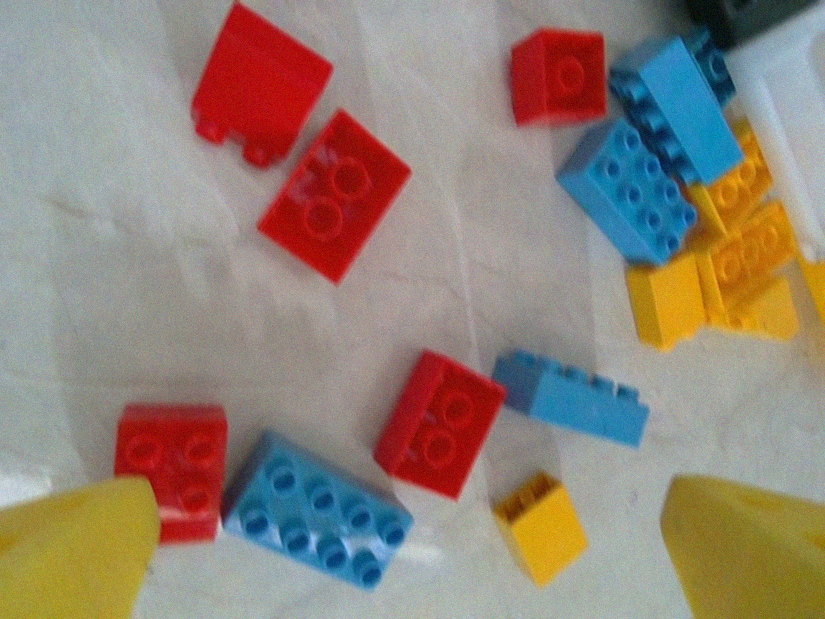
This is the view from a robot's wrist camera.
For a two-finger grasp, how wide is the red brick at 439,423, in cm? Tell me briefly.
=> 3.6 cm, roughly.
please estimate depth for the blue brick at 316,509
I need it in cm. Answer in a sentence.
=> It's about 17.2 cm away.
